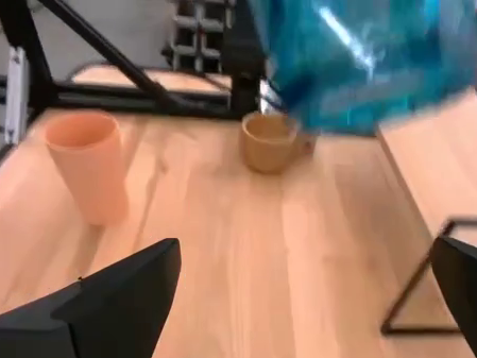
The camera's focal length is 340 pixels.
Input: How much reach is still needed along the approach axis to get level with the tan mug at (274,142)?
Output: 16.3 inches
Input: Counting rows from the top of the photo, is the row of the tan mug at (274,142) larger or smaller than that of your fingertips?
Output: smaller
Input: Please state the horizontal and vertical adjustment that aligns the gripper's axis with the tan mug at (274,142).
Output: 0.3 inches to the left; 2.2 inches down
